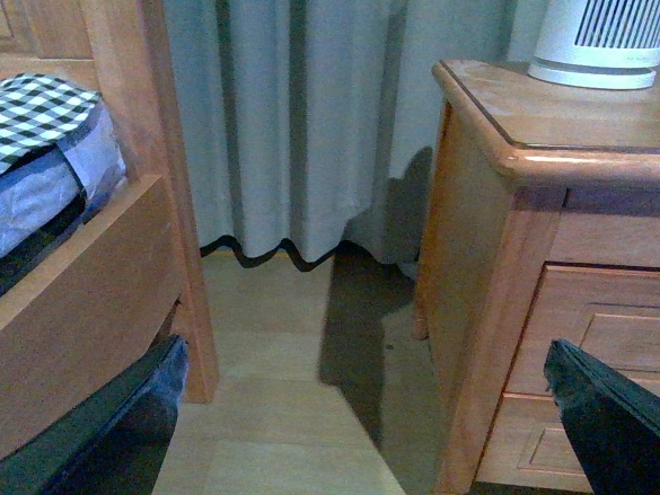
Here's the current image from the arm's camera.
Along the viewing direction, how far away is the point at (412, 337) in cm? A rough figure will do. 86 centimetres
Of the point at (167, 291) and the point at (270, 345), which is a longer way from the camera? The point at (270, 345)
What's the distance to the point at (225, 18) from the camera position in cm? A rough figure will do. 81 centimetres
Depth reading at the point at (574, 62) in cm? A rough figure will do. 50 centimetres
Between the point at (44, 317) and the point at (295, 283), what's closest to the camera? The point at (44, 317)
